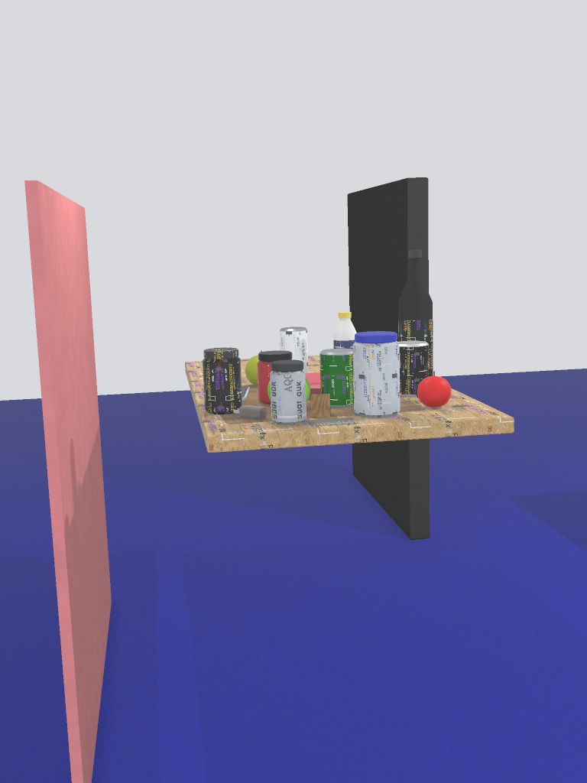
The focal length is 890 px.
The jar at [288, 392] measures 0.06 metres across.
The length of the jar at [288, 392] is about 0.12 metres.
